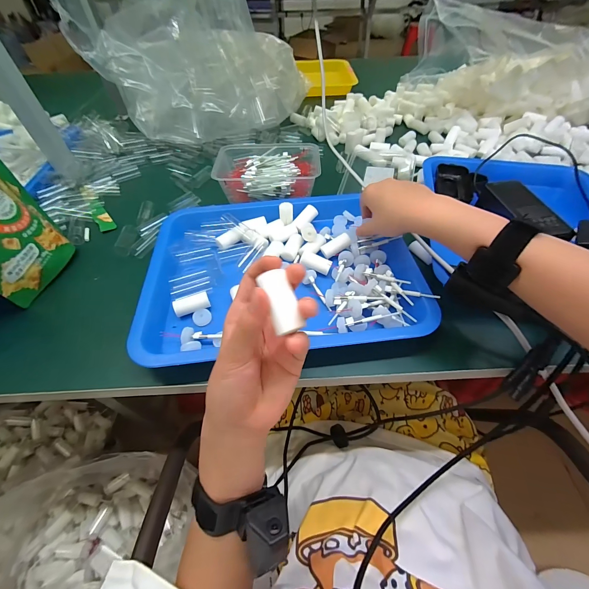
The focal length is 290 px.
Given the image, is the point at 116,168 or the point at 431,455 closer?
the point at 431,455

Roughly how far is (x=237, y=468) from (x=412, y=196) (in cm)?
29.3

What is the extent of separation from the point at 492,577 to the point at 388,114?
0.785 metres

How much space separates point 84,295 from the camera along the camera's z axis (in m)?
0.387

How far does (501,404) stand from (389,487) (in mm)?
162

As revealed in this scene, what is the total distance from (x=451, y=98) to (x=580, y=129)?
0.263 m

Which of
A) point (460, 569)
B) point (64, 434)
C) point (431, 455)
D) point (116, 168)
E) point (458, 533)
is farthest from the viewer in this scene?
point (64, 434)

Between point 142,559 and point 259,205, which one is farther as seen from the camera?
point 259,205

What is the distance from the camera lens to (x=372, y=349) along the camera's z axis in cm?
32.4

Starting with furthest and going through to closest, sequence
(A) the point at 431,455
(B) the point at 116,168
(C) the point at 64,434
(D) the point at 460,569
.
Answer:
1. (C) the point at 64,434
2. (B) the point at 116,168
3. (A) the point at 431,455
4. (D) the point at 460,569

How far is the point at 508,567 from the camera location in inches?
10.08

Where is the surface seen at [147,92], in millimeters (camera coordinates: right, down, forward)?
(-265, -364, 515)

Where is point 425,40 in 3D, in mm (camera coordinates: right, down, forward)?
(353, -684, 769)

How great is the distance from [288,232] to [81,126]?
1.915 ft

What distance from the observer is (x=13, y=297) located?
347 millimetres

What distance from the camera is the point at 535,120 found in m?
0.550

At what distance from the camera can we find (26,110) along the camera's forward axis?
1.518 feet

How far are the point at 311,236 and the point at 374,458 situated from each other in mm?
311

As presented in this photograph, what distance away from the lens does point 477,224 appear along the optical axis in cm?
23.6

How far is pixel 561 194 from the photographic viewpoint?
0.486 meters

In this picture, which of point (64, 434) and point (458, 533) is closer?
point (458, 533)

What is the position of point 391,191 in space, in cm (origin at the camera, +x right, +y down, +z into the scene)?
(10.4, -11.0, 30.6)

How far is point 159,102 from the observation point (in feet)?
1.756
